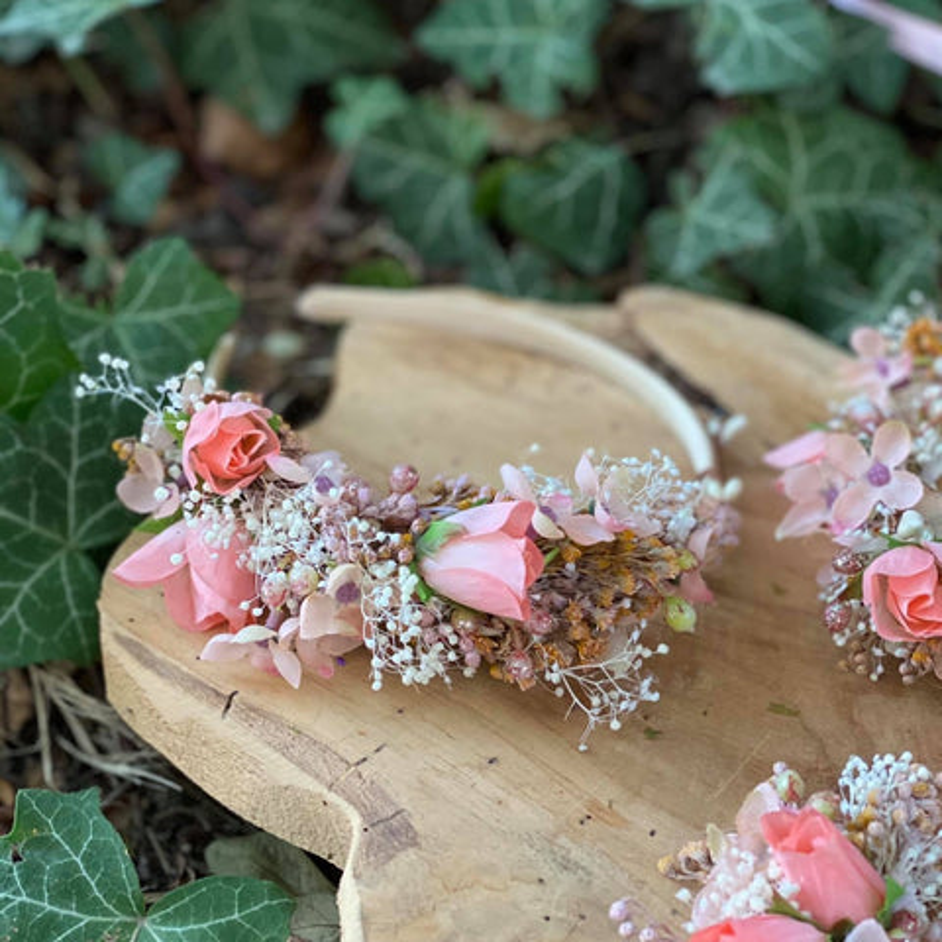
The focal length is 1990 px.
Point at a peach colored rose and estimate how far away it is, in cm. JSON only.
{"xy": [193, 577], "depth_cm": 46.6}
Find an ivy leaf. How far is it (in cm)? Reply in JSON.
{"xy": [825, 181], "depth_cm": 68.3}
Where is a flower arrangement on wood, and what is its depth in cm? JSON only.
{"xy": [407, 552], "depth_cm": 45.1}
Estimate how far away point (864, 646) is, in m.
0.480
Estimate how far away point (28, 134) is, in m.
0.772
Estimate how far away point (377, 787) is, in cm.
45.5
